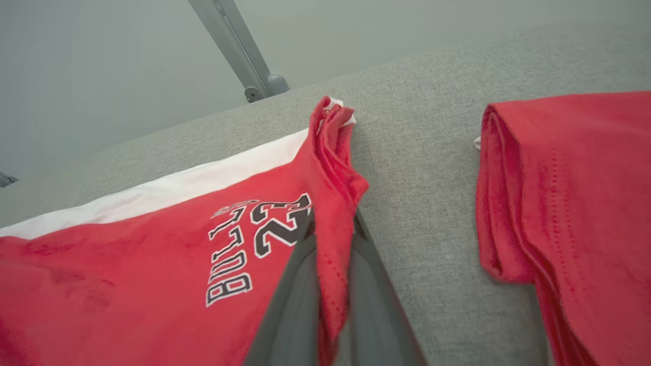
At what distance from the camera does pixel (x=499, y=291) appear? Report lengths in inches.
about 4.4 inches
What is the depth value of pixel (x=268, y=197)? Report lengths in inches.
about 6.0 inches
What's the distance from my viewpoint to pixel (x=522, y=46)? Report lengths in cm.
about 21.7 centimetres
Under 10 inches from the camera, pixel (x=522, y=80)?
yes
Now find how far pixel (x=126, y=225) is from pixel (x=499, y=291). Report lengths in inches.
about 8.8 inches
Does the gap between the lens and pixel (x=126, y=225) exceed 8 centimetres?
yes
